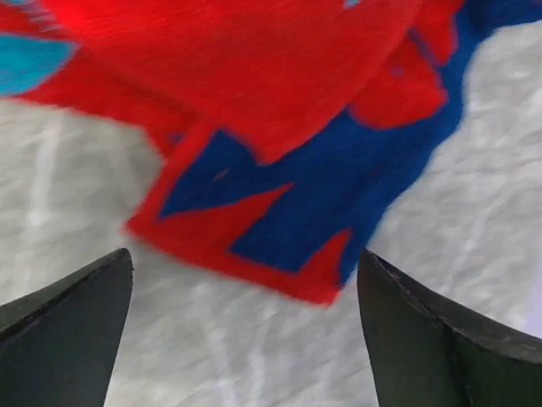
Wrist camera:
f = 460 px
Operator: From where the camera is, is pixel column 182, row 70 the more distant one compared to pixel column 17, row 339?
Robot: Yes
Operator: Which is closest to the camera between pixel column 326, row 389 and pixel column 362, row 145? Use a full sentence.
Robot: In this photo, of pixel column 326, row 389 and pixel column 362, row 145, the one closer to the camera is pixel column 362, row 145.
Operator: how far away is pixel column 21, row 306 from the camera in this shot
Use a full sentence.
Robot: Pixel column 21, row 306 lies at roughly 0.096 m from the camera.
